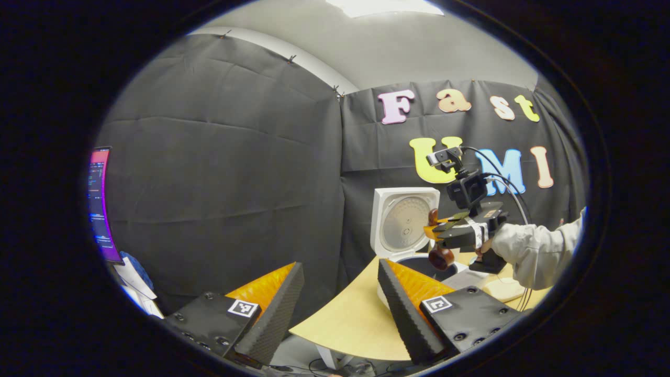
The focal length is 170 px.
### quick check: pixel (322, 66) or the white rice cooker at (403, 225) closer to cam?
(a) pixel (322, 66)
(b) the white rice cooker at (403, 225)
(b) the white rice cooker at (403, 225)

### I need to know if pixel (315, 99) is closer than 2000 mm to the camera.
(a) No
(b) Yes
(b) Yes

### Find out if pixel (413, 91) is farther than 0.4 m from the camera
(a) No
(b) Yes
(b) Yes

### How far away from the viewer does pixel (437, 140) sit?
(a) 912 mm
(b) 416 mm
(a) 912 mm

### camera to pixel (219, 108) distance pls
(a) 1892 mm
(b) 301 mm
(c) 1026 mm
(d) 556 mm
(d) 556 mm

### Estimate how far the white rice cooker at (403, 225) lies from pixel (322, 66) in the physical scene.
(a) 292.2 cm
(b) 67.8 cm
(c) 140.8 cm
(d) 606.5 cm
(a) 292.2 cm

